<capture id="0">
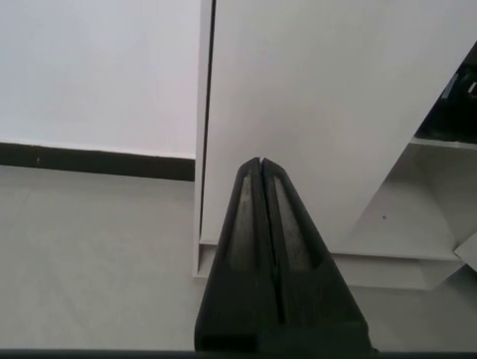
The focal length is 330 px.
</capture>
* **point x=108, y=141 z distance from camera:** 30 inches.
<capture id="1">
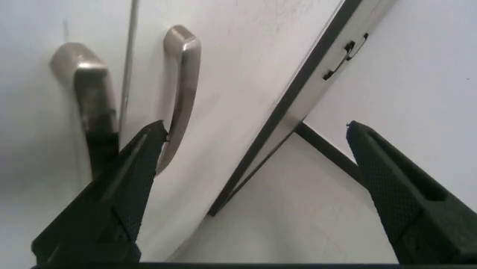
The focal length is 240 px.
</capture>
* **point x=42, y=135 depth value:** 4 inches.
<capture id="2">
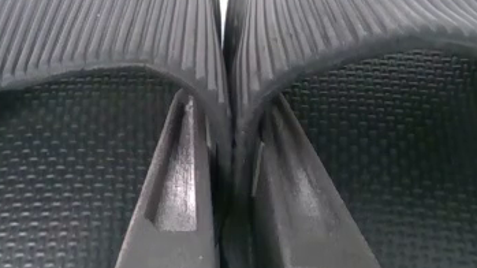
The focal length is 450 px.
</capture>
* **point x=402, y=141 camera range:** 5 inches.
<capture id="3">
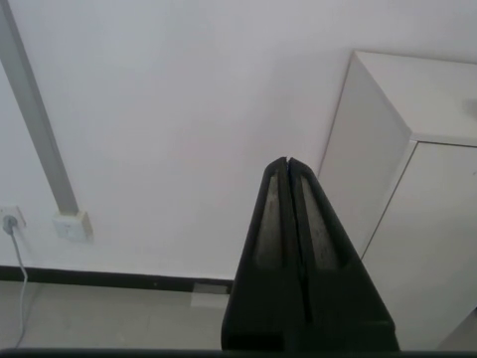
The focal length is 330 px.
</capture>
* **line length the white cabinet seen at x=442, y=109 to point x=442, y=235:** 7 inches.
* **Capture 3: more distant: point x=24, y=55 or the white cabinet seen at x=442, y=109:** Point x=24, y=55.
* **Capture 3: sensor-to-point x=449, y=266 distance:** 20 inches.
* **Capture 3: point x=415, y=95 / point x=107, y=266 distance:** 37 inches.
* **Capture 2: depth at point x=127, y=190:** 4 inches.
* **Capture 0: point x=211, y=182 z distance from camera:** 18 inches.
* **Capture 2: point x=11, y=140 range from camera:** 4 inches.
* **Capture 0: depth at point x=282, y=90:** 14 inches.
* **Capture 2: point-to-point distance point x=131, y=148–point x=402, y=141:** 3 inches.
